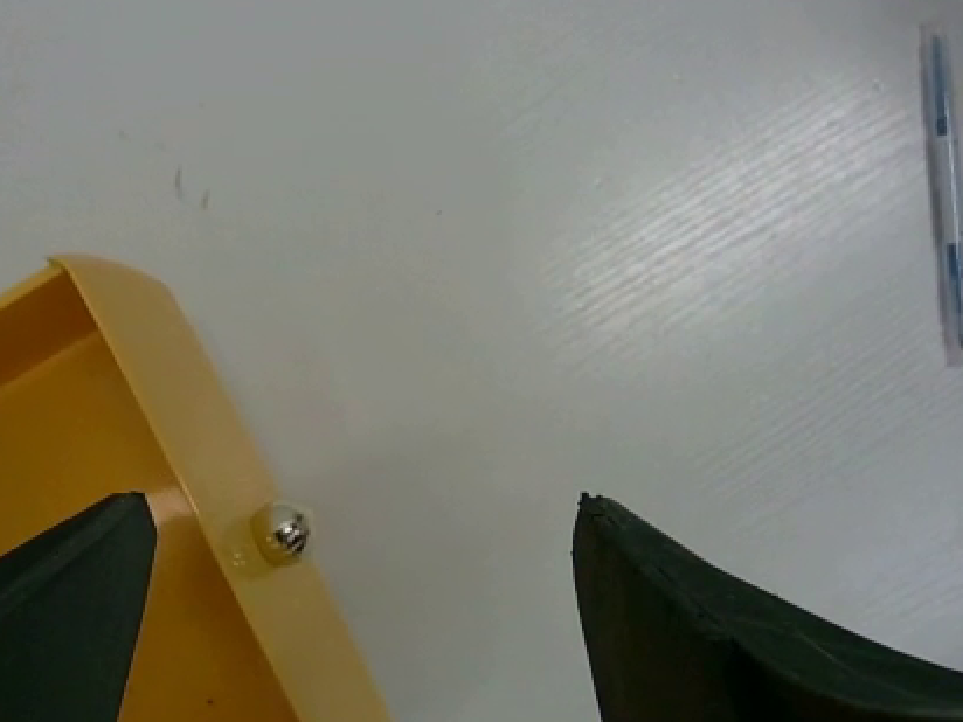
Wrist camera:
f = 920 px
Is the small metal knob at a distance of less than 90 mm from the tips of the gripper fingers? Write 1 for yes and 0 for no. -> 0
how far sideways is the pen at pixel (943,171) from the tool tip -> right 253 mm
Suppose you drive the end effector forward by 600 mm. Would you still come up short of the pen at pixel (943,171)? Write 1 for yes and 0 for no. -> 0
